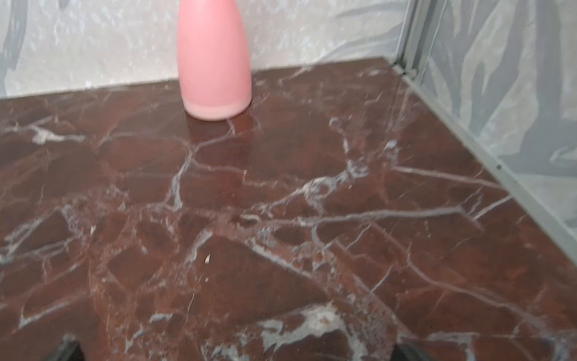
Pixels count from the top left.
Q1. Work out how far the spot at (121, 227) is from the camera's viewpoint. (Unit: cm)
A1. about 25.0 centimetres

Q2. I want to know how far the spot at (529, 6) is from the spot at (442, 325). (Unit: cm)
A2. about 30.5 centimetres

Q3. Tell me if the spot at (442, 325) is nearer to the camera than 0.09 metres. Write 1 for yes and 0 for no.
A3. 0

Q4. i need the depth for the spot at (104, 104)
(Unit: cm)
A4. about 37.5 centimetres

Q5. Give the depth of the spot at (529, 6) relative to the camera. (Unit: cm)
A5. about 34.9 centimetres

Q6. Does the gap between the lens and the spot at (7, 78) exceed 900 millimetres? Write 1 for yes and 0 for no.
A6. 0

